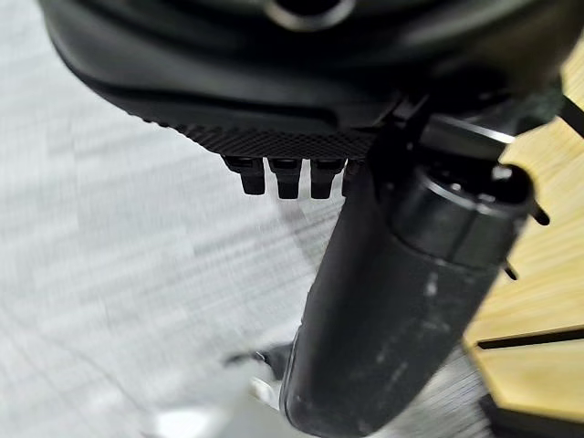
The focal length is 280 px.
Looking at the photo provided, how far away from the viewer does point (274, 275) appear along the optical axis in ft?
2.08

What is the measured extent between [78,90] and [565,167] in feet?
4.05

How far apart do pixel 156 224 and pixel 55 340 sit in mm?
304

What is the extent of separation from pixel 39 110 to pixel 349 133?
3.889 feet

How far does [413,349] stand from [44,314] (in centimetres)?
78.9

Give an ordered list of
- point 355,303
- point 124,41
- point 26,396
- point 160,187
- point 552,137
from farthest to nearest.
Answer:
point 160,187 > point 26,396 > point 552,137 > point 355,303 > point 124,41

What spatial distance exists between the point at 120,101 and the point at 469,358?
70.9cm

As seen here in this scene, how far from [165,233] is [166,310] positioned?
0.612 ft

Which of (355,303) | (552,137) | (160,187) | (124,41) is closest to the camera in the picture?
(124,41)

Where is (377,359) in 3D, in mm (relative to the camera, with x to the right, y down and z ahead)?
(18, 32, 69)

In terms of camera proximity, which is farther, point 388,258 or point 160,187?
point 160,187

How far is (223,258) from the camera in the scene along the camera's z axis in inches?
25.54

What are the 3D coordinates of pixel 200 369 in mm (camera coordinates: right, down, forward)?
(-207, 270, 549)

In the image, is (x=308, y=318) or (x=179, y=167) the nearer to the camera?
(x=308, y=318)

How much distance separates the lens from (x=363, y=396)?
3.02 inches

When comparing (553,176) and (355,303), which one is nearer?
(355,303)

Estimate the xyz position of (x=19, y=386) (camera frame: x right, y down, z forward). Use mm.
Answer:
(-554, 298, 525)

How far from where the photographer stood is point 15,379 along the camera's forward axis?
53.0 centimetres

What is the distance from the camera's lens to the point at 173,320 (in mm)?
587

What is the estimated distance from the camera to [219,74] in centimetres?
4.9

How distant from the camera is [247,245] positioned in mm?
665

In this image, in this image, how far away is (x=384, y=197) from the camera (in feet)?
0.19

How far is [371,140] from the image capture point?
0.231 feet
